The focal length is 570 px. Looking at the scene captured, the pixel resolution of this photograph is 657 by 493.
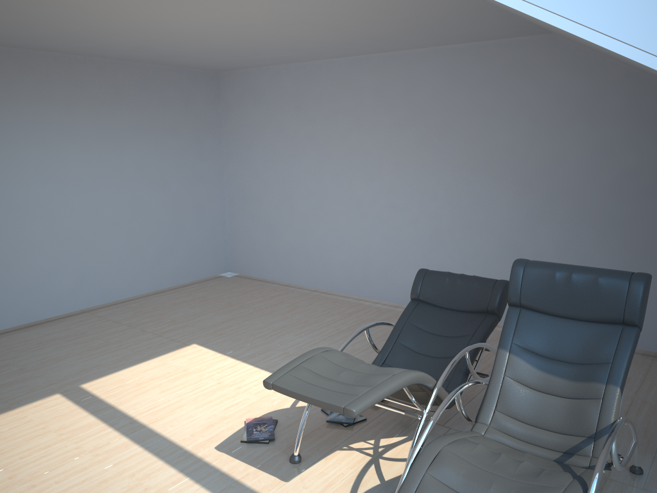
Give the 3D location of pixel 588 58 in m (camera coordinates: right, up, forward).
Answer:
(2.36, 1.71, 5.16)

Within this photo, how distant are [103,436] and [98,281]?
3320 mm

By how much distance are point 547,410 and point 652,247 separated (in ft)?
9.13

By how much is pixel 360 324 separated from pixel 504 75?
2955 mm

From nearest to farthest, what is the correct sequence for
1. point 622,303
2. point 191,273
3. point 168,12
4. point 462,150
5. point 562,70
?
point 622,303
point 168,12
point 562,70
point 462,150
point 191,273

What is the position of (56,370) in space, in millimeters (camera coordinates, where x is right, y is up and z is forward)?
(-2403, -1098, 5033)

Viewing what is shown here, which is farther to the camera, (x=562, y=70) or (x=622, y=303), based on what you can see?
(x=562, y=70)

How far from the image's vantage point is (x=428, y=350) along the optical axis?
4.08 metres

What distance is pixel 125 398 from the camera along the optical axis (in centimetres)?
447

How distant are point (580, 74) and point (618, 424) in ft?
12.0

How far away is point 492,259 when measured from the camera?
6.01 metres

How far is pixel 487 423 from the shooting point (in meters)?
3.15

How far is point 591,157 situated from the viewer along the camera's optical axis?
5.28 m

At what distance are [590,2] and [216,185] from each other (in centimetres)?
725

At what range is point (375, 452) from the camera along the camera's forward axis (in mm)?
3663

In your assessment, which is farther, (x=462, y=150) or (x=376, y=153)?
(x=376, y=153)

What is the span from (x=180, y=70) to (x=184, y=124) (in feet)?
2.27

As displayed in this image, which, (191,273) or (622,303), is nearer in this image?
(622,303)

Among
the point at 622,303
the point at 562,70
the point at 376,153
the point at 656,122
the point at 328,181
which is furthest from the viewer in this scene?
the point at 328,181

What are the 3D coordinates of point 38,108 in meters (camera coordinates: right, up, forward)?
(-3.10, 1.47, 6.08)

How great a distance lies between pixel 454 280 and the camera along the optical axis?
436 cm

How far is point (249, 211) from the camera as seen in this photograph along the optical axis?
8095mm

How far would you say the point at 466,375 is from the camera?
3.78 m
